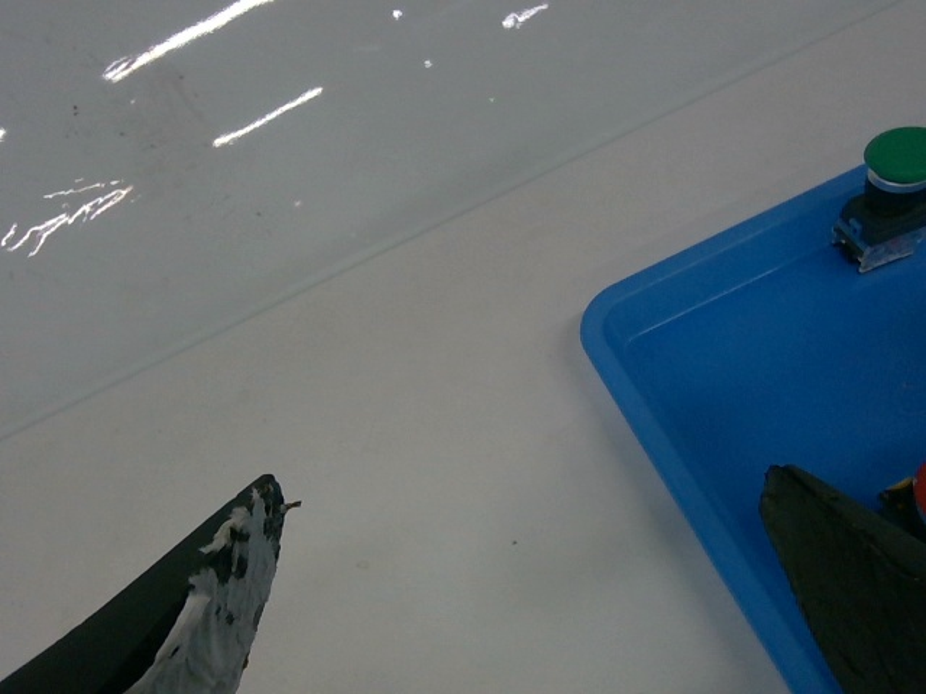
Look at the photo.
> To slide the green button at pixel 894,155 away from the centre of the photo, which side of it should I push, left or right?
Left.
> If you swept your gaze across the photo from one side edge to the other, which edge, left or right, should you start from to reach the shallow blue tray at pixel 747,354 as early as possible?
Right.
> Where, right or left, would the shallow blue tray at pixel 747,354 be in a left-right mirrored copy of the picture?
Left.
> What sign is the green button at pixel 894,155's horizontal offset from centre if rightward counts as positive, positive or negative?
Positive.
